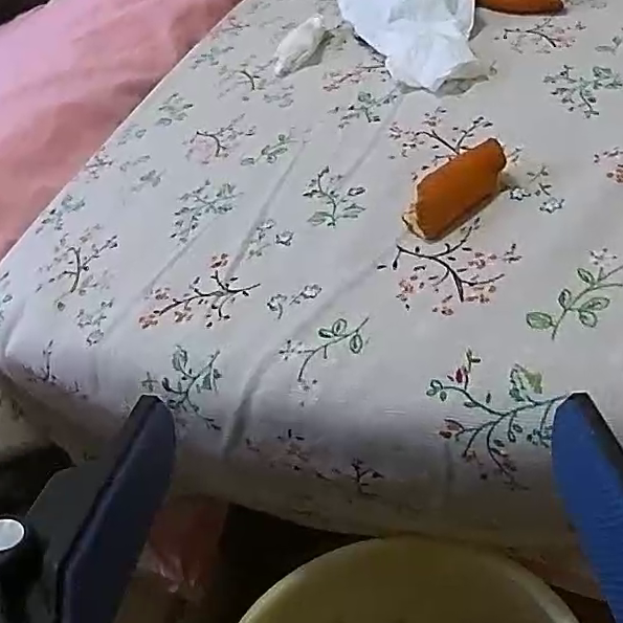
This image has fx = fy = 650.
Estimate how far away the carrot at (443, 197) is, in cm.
28.5
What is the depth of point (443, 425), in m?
0.198
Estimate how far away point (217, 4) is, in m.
0.591
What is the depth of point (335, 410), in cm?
21.6
